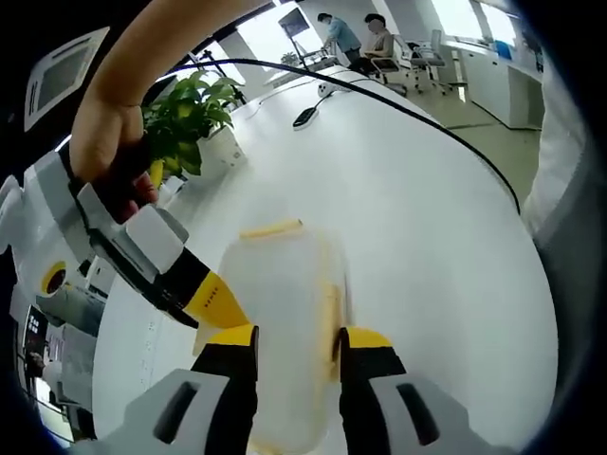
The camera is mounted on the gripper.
Operator: What's the distance to the spot at (376, 321) from the camera position, in inches? Format: JSON
Robot: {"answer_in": 6.3}
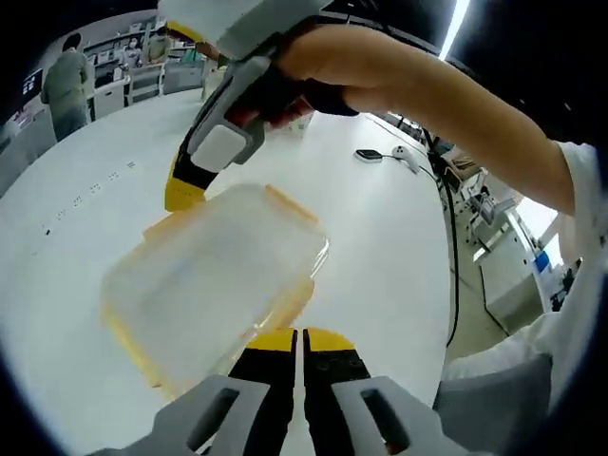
Operator: What's the distance to the spot at (343, 298) from the camera position, in inches? Format: JSON
Robot: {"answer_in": 8.7}
